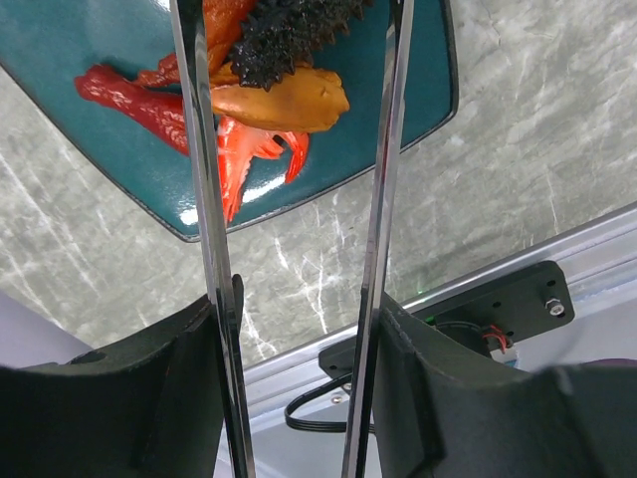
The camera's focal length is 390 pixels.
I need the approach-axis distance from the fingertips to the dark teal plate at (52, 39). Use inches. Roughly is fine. 4 in
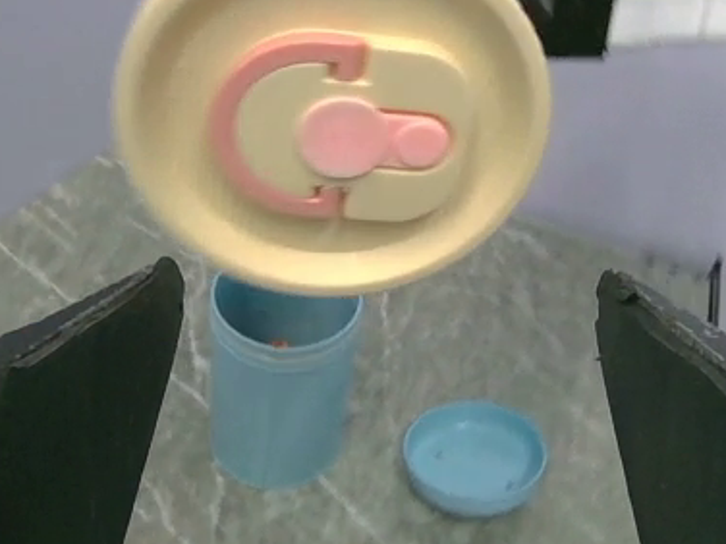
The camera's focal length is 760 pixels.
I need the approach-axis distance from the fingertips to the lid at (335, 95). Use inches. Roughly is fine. 2 in
